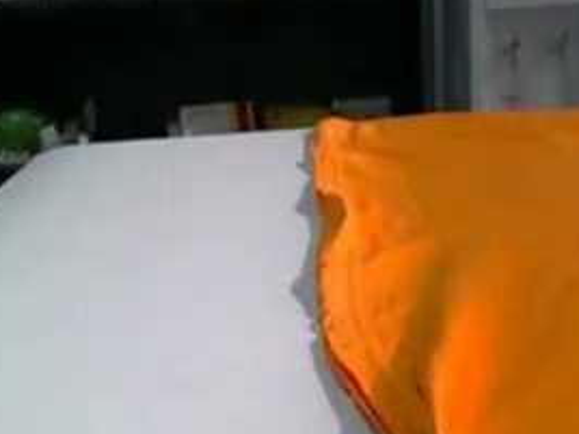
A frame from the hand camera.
[request] i need the depth for the surface at 279,124
I need it in m. Format: JSON
[reply] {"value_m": 1.83}
[request] Which one's further back, the surface at 258,61 or the surface at 459,109? Format: JSON
[reply] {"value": "surface at 258,61"}
[request] What's the 3D distance the surface at 182,24 to the surface at 258,61, in m? Format: JSON
[reply] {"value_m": 0.19}
[request] Need depth of the surface at 482,3 from the camera. I need it in m. Format: JSON
[reply] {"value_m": 1.43}
[request] I want to know how far the surface at 182,24 is from the camera. I need it in m. Format: JSON
[reply] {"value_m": 1.82}
